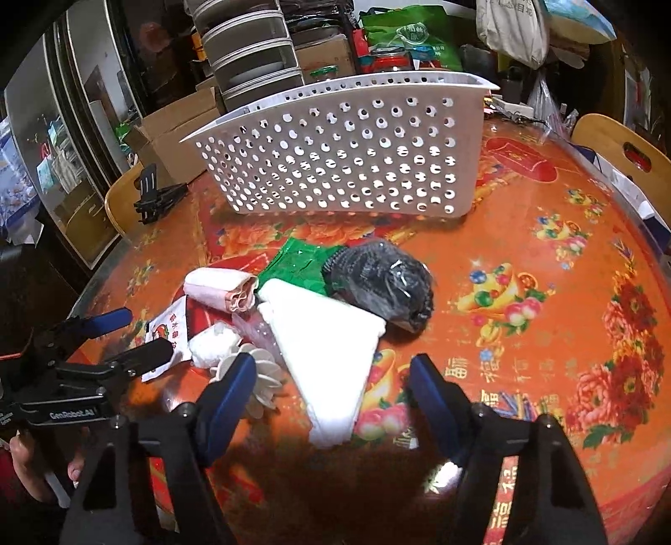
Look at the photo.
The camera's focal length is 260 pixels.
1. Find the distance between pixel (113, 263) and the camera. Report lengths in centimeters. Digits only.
36.0
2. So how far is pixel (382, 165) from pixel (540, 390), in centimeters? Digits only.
18.9
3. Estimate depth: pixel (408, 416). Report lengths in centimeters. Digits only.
12.3
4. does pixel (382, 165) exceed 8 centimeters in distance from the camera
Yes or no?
yes
